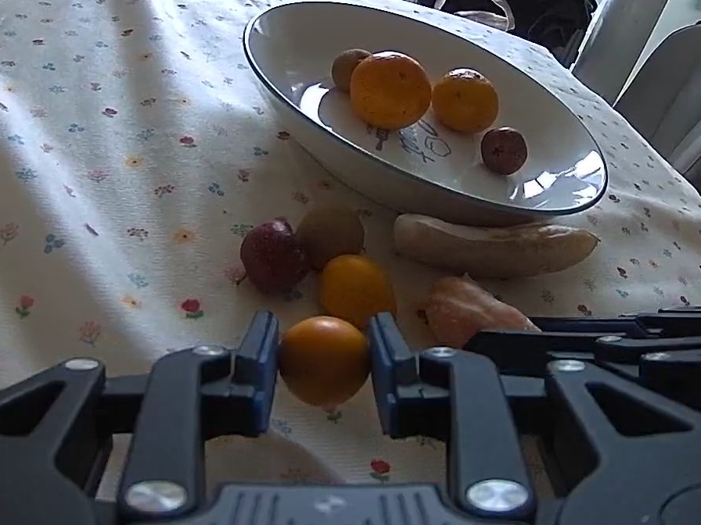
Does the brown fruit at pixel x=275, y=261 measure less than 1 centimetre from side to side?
No
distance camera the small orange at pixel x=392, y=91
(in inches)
11.8 inches
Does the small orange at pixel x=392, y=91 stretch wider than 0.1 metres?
No
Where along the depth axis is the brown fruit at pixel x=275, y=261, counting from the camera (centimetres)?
19.6 centimetres
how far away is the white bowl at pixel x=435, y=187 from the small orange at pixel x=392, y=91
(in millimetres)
94 millimetres
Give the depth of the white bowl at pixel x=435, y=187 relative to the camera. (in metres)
0.221 metres
